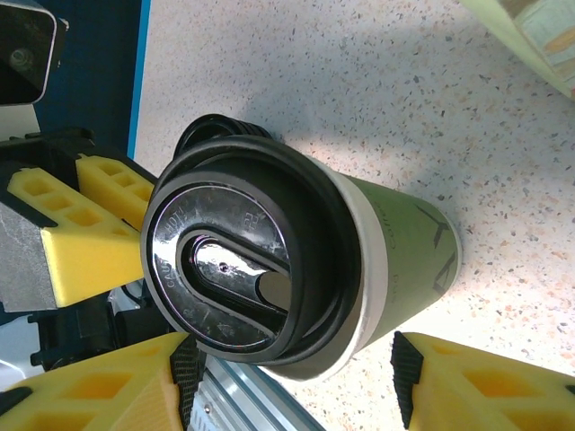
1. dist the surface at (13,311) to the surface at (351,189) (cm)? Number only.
14.4
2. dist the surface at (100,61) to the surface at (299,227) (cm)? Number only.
67.7
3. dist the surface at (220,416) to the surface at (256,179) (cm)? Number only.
35.8
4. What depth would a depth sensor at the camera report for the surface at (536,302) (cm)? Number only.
16.5
